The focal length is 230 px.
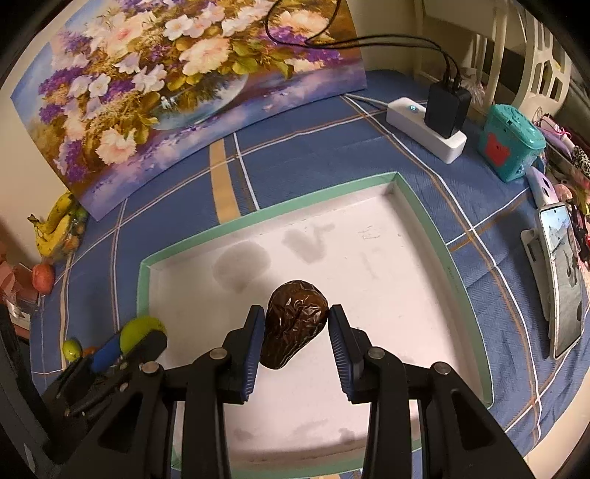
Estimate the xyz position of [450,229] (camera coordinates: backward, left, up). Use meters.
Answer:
(-0.187, -0.158, 0.024)

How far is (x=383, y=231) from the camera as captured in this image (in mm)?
201

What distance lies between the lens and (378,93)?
1.000ft

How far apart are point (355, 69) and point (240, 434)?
1.681 feet

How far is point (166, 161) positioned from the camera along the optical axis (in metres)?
0.32

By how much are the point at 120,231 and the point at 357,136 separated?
38.8 cm

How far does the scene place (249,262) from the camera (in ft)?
0.71

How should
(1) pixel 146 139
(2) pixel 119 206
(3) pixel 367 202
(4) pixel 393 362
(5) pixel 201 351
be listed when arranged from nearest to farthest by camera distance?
(4) pixel 393 362 < (5) pixel 201 351 < (3) pixel 367 202 < (1) pixel 146 139 < (2) pixel 119 206

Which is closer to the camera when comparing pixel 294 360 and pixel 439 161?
pixel 294 360

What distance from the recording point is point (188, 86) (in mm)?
240

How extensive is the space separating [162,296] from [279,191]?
0.18 m

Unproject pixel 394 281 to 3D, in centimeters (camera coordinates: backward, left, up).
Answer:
(-18.1, -8.7, -2.5)

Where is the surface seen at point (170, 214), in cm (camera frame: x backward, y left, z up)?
(-27.0, 16.6, 5.1)

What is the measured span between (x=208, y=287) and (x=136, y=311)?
0.386ft

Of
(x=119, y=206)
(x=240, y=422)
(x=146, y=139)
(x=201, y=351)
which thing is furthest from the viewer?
(x=119, y=206)

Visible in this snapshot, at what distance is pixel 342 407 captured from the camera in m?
0.15

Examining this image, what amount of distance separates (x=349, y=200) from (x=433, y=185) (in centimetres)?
10.0

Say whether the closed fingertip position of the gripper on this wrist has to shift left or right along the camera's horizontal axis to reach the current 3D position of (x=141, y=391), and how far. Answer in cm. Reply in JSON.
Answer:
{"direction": "left", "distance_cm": 5.1}

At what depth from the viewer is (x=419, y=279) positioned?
17.5 centimetres

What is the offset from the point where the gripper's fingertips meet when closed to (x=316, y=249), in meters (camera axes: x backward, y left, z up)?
(-0.079, -0.020, 0.040)

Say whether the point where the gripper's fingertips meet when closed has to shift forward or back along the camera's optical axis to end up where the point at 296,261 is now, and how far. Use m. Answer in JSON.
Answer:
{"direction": "forward", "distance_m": 0.079}

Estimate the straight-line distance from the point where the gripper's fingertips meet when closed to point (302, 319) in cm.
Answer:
1.8

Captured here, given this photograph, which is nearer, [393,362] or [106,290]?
[393,362]

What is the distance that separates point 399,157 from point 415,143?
0.04 m

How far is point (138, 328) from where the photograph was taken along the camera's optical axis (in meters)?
0.16

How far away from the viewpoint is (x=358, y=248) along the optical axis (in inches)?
7.87
